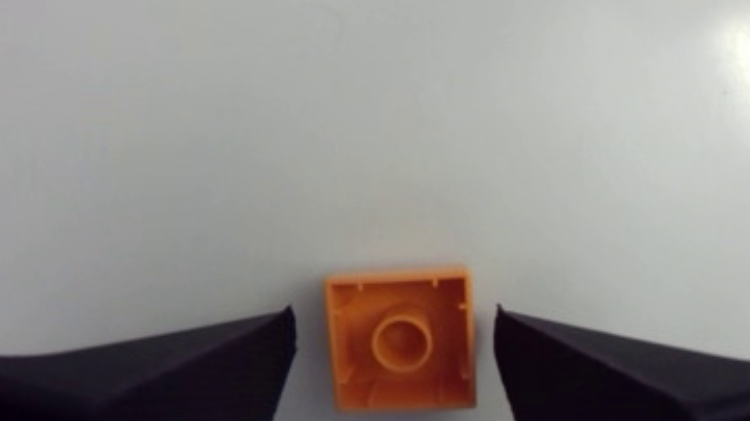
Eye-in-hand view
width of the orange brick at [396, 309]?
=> 0.034 metres
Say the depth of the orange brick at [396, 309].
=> 0.110 metres
